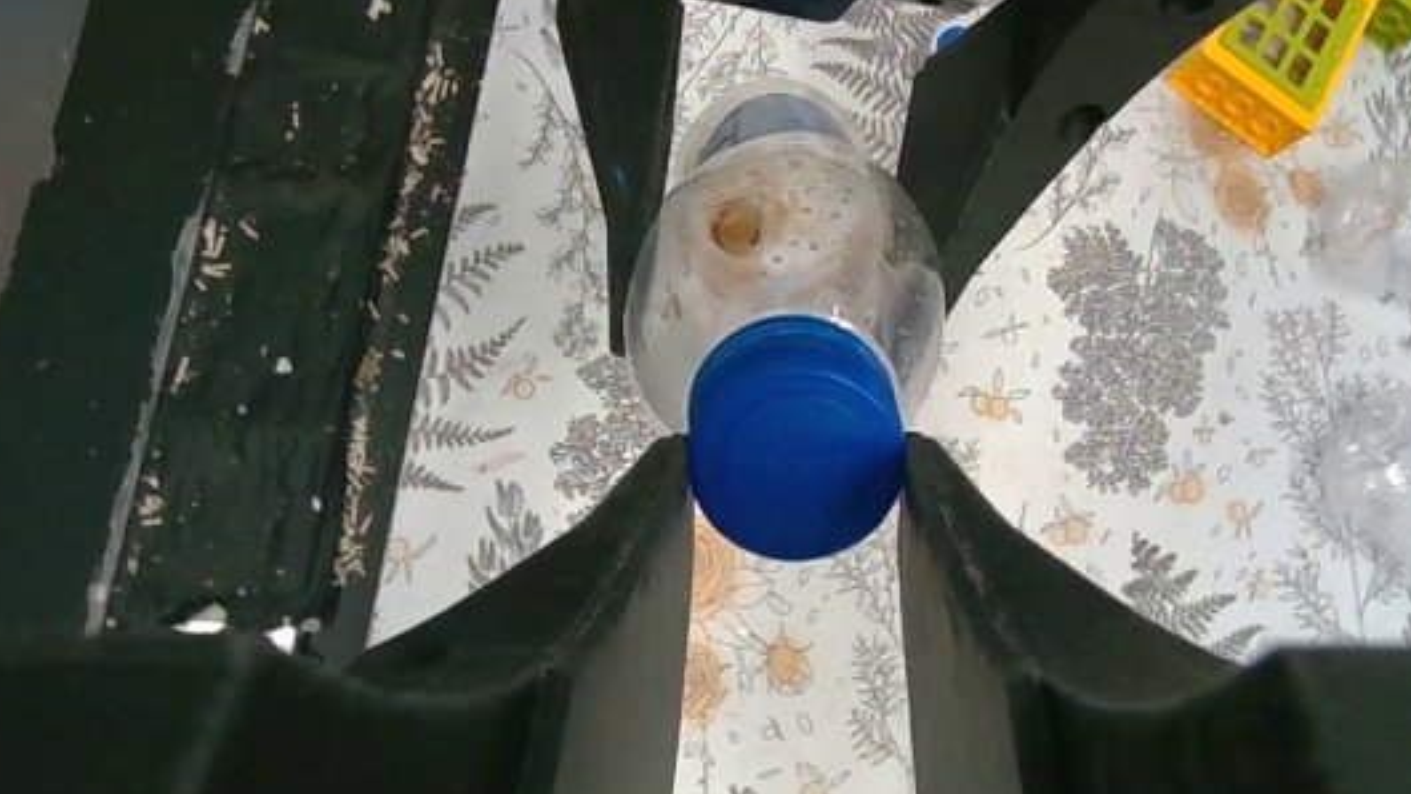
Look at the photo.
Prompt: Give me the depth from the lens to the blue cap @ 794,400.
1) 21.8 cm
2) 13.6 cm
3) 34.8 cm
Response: 2) 13.6 cm

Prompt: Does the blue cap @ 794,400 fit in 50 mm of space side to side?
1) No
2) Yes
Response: 2) Yes

